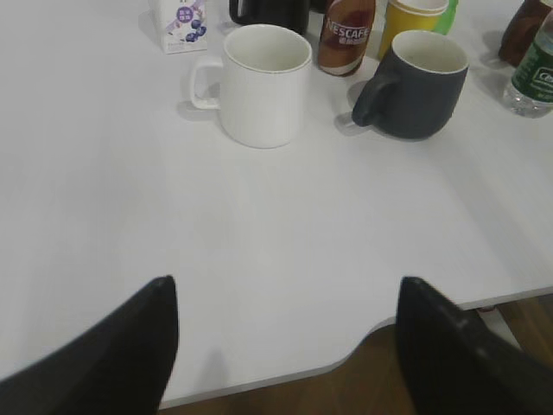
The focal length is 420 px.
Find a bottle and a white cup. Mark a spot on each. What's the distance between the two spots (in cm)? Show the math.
Bottle: at (348, 21), depth ~ 46.6 cm
White cup: at (265, 62), depth ~ 42.5 cm
Difference in the image plane ~ 10.6 cm
Depth difference = 46.6 - 42.5 = 4.1 cm
Straight-line distance = sqrt(difference in the image plane**2 + depth difference**2) = sqrt(10.6**2 + 4.1**2) = 11.4 cm
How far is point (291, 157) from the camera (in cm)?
41.2
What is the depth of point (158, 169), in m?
0.386
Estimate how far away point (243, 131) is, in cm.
40.6
